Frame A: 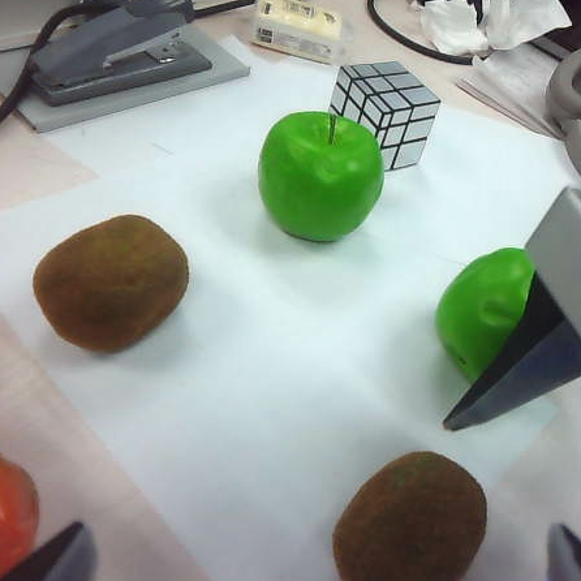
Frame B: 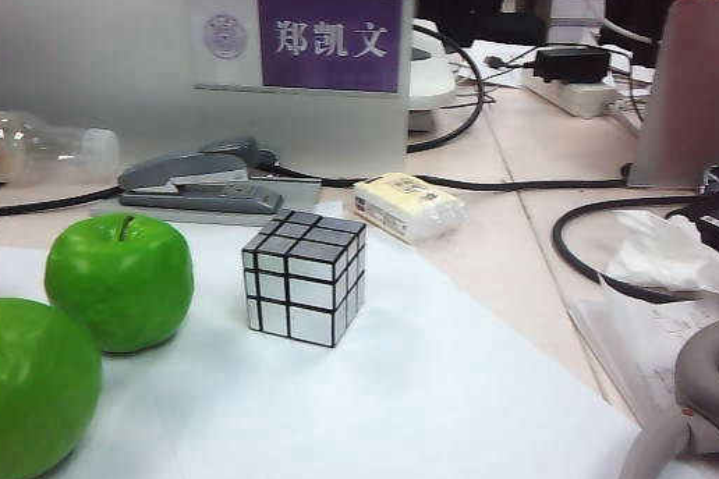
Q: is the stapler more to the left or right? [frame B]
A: Left.
